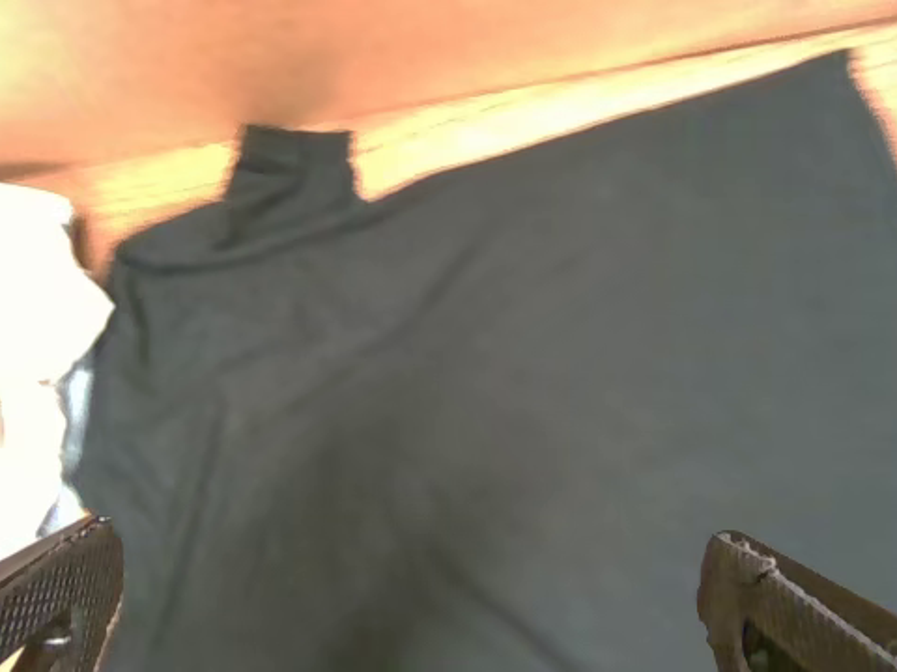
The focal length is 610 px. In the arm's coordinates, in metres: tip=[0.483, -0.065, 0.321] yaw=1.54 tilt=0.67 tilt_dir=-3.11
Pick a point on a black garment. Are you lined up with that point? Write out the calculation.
Black garment: pixel (464, 385)
Where the gripper would land if lowered vertically: (438, 490)
Gap right in the picture ≈ 0.018 m
Gap up in the picture ≈ 0.072 m
Picture right, in the arm's axes = (cos(yaw), sin(yaw)) = (cos(1.54), sin(1.54)) = (0.031, 1.000)
Picture up, in the arm's axes = (-sin(yaw), cos(yaw)) = (-1.000, 0.031)
Move = gap right × picture right + gap up × picture up = 0.018 × (0.031, 1.000) + 0.072 × (-1.000, 0.031) = (-0.071, 0.020) m
Target = tip + move = (0.483, -0.065) + (-0.071, 0.020) = (0.412, -0.045) m
Distance to move = √((-0.071)² + 0.020²) = 0.074 m
Lined up (within 0.02 m)? 0.074 ≥ 0.02, so no
